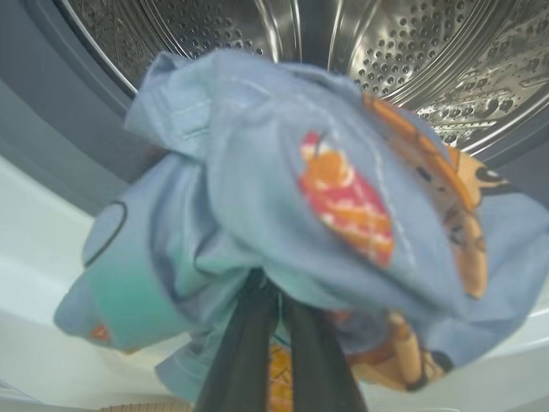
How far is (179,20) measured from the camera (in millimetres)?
359

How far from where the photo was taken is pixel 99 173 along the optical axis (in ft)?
0.364

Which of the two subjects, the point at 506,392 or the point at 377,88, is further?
the point at 377,88

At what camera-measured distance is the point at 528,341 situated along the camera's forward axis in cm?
16.6

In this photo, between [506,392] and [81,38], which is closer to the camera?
[81,38]

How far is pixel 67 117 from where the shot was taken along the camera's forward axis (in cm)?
10.8

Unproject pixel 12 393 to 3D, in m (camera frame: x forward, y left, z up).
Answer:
(0.256, 0.244, -0.175)

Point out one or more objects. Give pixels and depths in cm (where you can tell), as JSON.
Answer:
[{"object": "perforated steel drum", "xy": [436, 58], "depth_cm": 37.1}, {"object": "clothes", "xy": [276, 188]}]

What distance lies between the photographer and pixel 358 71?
1.267 ft

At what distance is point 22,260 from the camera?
0.468 feet

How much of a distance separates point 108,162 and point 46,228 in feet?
0.157

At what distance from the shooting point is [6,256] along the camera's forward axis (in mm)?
140

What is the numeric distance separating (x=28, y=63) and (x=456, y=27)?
0.451 m

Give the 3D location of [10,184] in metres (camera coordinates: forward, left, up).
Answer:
(0.111, 0.106, 0.009)

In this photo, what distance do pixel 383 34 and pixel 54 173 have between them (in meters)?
0.399

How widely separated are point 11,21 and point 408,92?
0.430 metres

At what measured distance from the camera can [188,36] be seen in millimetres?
371

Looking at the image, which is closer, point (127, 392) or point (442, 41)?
point (127, 392)
